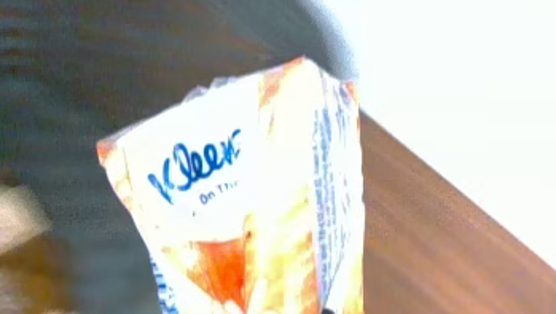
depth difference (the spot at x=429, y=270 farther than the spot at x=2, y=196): 163 mm
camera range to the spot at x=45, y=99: 474 mm
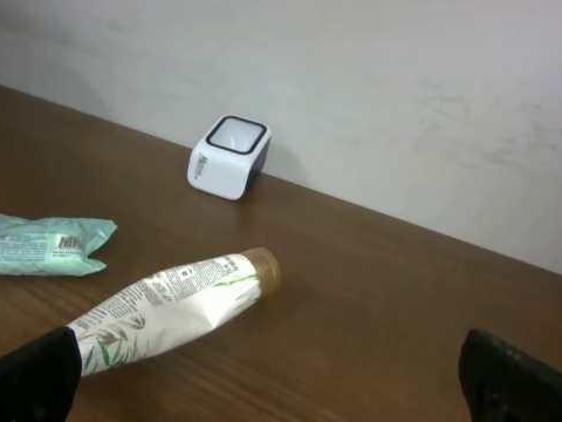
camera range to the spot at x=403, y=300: 433 mm
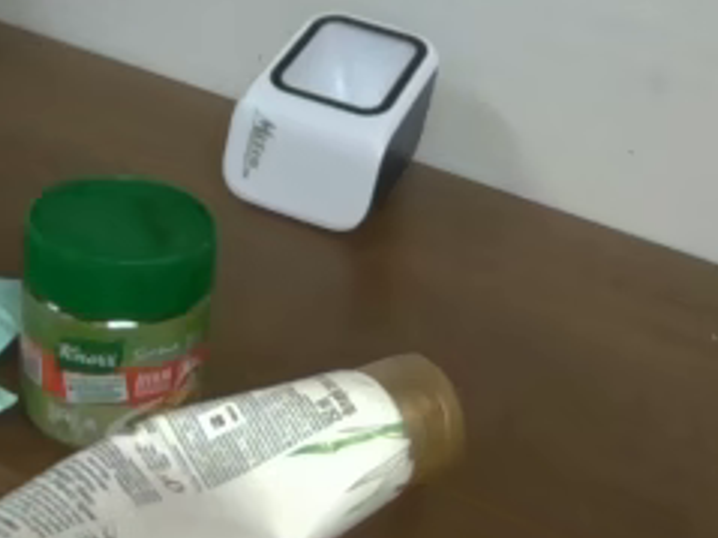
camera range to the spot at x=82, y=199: 354 mm
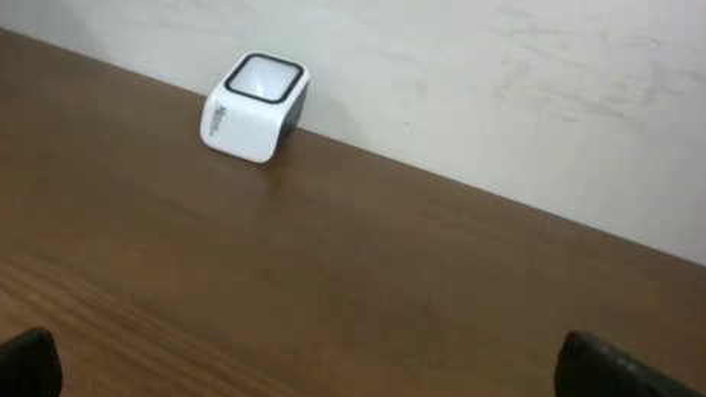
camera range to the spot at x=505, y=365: 374 mm
